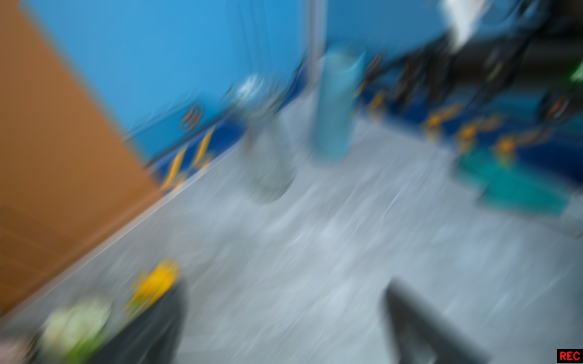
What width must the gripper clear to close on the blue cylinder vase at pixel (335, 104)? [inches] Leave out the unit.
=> 3.3
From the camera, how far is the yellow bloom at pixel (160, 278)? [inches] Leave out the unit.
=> 13.6
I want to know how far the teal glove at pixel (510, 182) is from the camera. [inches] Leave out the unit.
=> 16.5
